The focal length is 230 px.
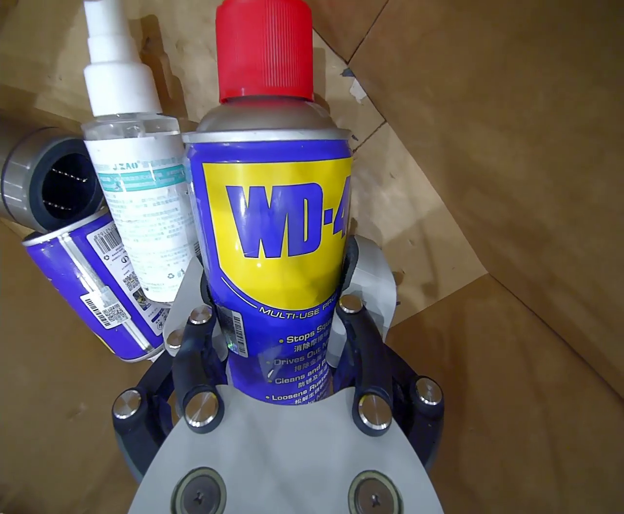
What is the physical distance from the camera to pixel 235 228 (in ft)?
0.230

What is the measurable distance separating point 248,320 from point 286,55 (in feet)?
0.279

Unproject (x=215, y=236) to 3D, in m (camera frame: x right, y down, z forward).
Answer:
(-0.025, -0.005, 0.075)

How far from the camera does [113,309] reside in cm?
12.9

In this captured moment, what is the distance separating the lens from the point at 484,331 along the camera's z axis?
12.3 cm

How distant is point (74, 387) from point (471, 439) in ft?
0.709

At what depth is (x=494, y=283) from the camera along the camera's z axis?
0.444 ft

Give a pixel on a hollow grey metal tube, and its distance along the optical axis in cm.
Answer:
(49,179), 10.7 cm

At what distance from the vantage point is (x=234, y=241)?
0.237 ft

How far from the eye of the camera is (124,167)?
9.2 cm

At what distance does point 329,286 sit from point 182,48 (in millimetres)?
121

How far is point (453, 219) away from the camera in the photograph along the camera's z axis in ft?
0.408

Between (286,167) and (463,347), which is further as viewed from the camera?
(463,347)

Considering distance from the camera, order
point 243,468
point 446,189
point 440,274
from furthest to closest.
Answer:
point 440,274 > point 446,189 > point 243,468

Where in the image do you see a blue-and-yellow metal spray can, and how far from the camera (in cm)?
[274,195], 6.5 cm

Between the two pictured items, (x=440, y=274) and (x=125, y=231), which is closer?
(x=125, y=231)

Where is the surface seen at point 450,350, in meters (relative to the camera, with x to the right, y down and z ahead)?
(0.091, 0.056, 0.129)

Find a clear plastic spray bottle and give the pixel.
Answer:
[137,160]

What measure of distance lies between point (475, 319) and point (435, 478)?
0.083 metres

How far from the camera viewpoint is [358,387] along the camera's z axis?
0.062m
